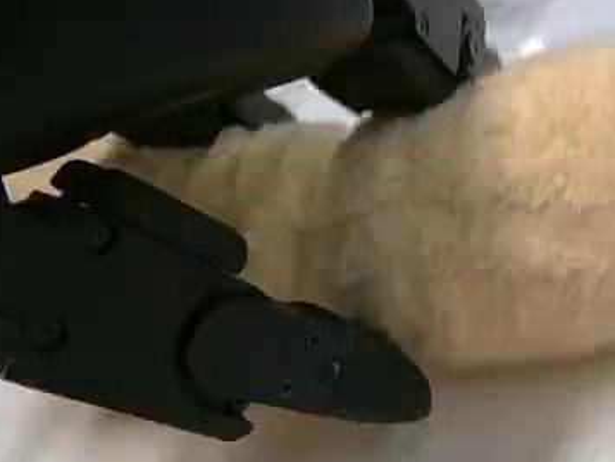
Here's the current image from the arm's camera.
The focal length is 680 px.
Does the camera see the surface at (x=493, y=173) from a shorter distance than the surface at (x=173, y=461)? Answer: yes
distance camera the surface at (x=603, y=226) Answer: I'd estimate 11.4cm.
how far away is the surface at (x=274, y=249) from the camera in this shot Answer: That's 14.3cm.
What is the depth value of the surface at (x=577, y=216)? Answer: That's 11.5cm.
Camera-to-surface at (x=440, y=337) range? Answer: Roughly 13.2cm from the viewpoint.
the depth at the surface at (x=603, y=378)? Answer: 13.2cm, roughly.
